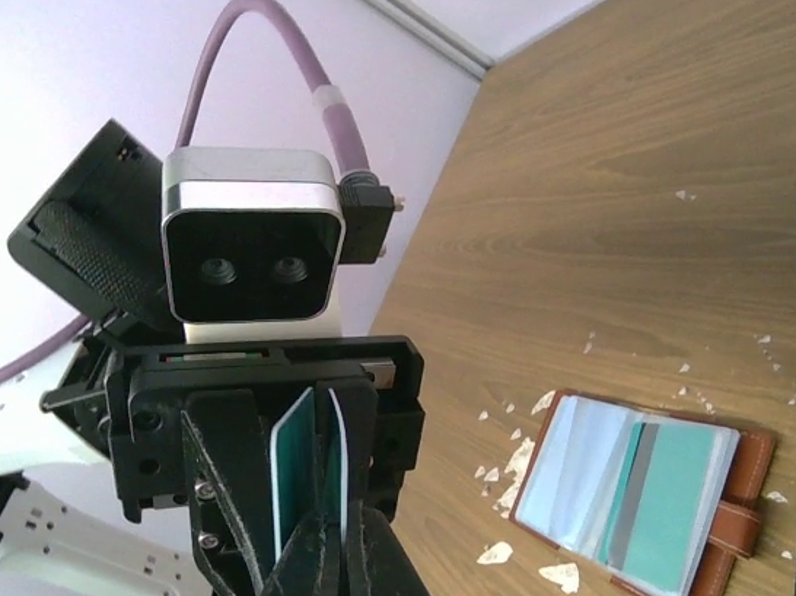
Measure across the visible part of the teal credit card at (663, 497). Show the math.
True size: about 8.9 cm
Endpoints: (645, 583), (681, 421)
Size in pixels = sqrt((681 - 645)^2 + (583 - 421)^2) = 166 px
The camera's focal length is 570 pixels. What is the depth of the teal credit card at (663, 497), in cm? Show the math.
Depth = focal length * true size / size in pixels = 570 * 8.9 / 166 = 30.6 cm
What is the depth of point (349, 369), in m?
0.178
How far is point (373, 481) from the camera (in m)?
0.205
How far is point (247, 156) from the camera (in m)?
0.135
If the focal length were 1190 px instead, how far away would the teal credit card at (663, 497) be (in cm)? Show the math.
Depth = focal length * true size / size in pixels = 1190 * 8.9 / 166 = 63.8 cm
